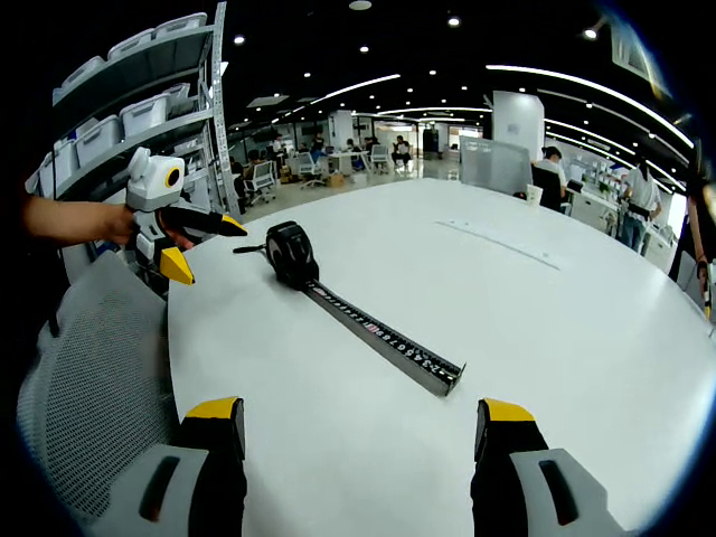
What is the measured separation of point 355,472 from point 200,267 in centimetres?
46.4

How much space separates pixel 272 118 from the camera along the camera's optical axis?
4.331 meters

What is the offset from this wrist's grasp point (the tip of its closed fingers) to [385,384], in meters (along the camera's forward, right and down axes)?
(0.066, 0.017, 0.023)

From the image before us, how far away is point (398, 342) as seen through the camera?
0.713 feet

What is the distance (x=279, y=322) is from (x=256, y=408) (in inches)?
4.45

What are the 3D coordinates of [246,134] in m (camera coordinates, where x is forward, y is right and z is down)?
(4.328, -2.726, -3.608)

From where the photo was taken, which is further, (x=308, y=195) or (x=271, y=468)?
(x=308, y=195)

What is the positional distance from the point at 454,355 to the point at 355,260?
0.222 meters

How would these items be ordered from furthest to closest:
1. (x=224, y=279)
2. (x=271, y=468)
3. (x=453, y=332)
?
(x=224, y=279)
(x=453, y=332)
(x=271, y=468)

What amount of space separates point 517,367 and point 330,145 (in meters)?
5.893

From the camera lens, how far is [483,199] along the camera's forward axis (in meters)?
0.715

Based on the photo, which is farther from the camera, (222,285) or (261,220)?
(261,220)

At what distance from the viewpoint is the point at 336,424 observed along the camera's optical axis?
16.1 centimetres

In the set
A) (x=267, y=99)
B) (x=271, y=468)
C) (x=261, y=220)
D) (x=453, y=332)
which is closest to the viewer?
(x=271, y=468)

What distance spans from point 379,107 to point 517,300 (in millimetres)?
6147

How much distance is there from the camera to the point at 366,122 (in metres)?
4.735

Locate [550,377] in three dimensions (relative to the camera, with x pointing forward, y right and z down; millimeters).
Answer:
(168, 191, 92)

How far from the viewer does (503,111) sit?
3.234 m

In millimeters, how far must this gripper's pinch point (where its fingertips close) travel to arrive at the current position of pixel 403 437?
63

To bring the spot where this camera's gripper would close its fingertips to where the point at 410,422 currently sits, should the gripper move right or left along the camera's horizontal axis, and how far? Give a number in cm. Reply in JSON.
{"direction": "right", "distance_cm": 3.4}

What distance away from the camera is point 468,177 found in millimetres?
1023

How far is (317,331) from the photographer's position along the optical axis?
250 millimetres

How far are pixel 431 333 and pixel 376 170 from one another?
5.230m

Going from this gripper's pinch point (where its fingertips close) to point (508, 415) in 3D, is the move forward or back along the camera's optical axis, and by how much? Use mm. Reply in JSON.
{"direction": "back", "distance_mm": 46}

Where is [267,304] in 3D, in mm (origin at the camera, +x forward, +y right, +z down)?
(295, -123, 25)

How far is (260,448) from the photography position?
14.1cm

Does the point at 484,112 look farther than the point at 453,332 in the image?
Yes
